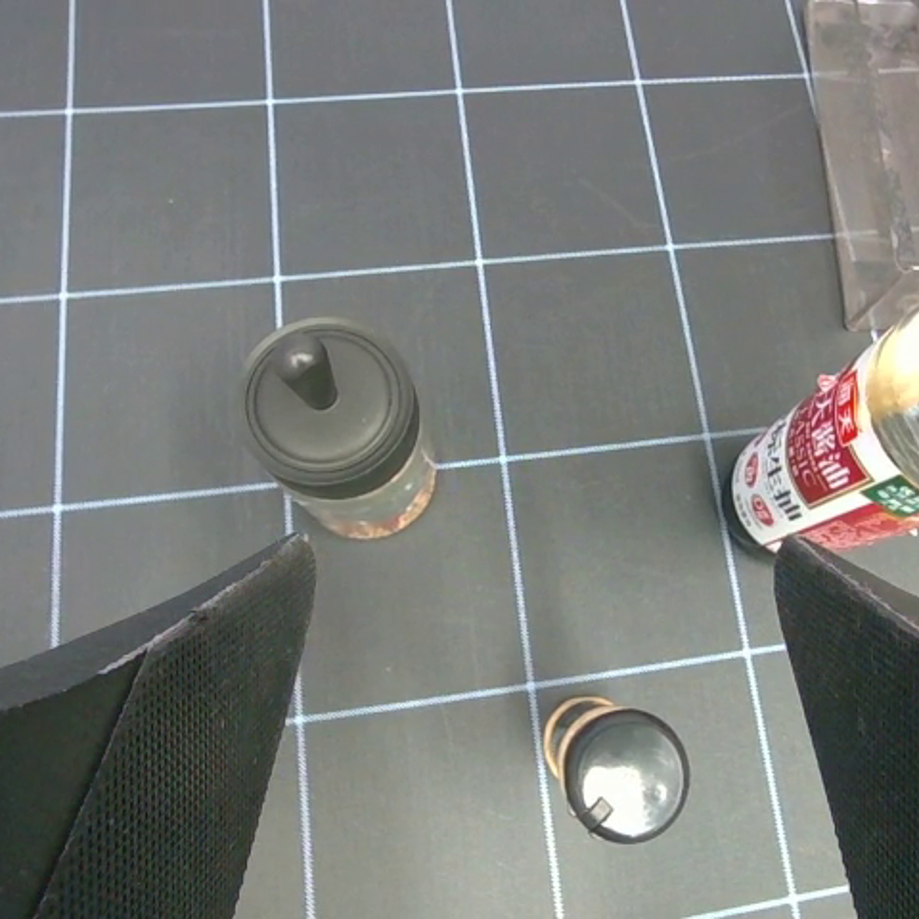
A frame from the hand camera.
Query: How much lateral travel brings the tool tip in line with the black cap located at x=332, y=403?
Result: Left: 72 mm
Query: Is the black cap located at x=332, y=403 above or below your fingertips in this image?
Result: Above
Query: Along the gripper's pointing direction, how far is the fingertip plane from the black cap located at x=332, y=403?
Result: 96 mm
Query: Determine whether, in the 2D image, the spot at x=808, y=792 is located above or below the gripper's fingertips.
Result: Below
